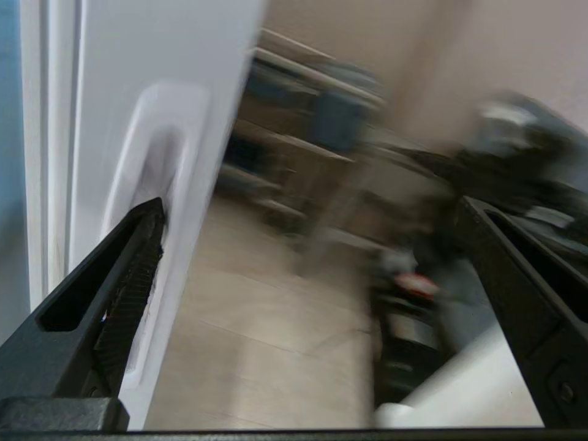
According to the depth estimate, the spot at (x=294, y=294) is 2.12 m from the camera.
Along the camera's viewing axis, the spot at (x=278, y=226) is 2.49 m out.
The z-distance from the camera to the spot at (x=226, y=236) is 2.26 m.
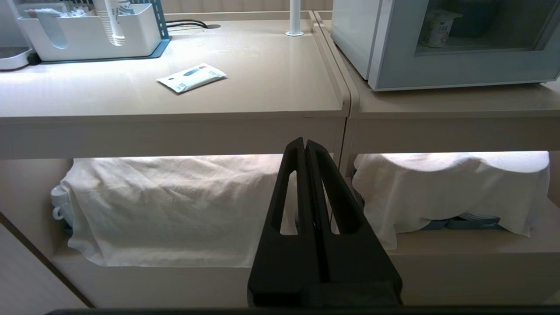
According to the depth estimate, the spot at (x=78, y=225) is 0.85 m from the camera.
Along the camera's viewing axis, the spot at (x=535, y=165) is 0.77 m out.
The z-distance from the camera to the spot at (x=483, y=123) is 0.54 m.
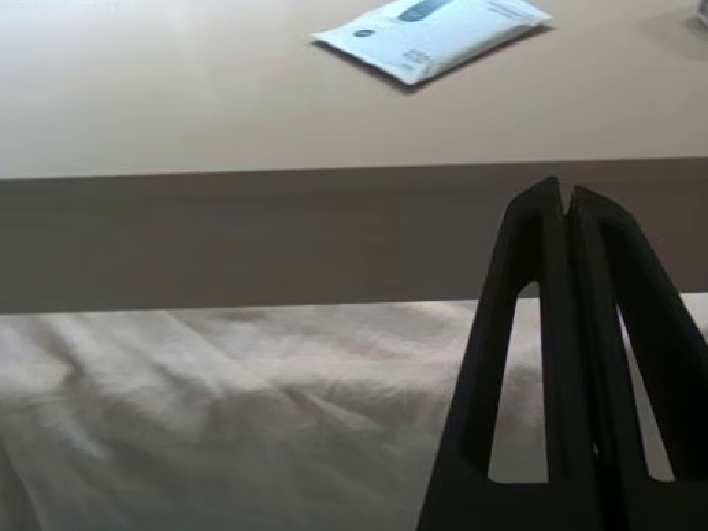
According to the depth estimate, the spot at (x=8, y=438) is 0.83 m from the camera.
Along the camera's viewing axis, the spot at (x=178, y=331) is 0.84 m out.
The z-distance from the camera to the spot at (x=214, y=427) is 0.81 m.
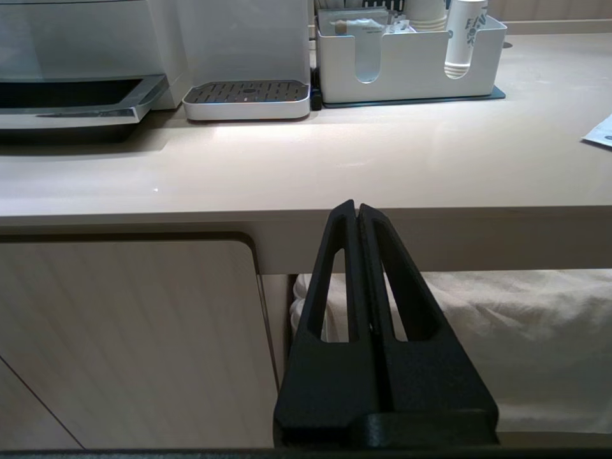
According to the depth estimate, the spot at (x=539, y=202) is 0.44 m from the camera.
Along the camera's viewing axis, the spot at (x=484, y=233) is 0.46 m out.
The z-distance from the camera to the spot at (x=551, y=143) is 0.54 m.
